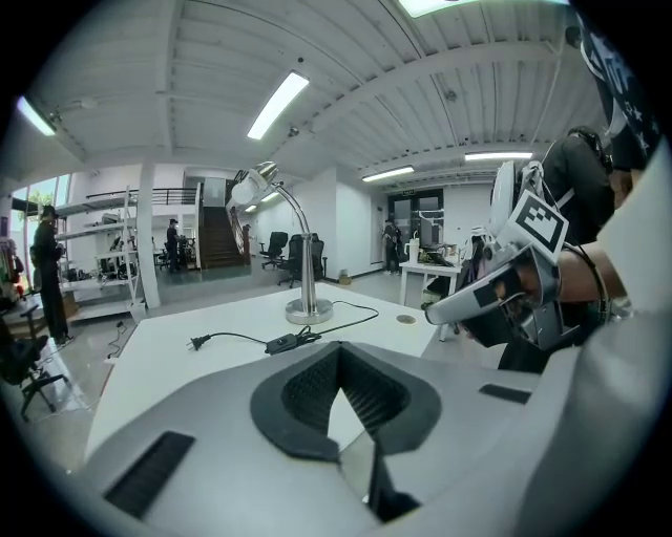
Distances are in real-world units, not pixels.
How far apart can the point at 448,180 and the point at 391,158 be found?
1.699 meters

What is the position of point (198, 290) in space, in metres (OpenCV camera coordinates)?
(-2.829, 0.487, 2.641)

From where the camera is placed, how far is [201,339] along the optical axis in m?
0.279

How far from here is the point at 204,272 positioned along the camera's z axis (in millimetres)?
3696

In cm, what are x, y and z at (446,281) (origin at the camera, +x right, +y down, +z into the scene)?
(123.3, 17.1, 157.0)

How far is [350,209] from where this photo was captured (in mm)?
3685

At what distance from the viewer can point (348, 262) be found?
3.826 metres

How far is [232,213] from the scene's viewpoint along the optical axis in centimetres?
497.7

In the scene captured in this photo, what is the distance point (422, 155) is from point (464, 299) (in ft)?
12.088

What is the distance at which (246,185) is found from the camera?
0.309m

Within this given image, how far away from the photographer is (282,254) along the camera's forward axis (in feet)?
15.003

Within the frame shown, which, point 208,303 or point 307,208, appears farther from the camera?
point 307,208

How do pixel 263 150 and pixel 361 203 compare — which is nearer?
pixel 263 150

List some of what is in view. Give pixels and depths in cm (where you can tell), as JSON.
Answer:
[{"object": "desk", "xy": [189, 378]}, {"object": "inline switch", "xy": [284, 344], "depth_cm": 29.2}, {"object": "plug", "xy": [195, 341], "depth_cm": 26.5}, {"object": "lamp", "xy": [309, 273], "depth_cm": 45.6}]

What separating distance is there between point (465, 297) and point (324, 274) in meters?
2.648

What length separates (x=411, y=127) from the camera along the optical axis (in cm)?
188.2

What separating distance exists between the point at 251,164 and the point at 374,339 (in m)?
3.829

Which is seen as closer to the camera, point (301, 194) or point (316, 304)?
point (316, 304)
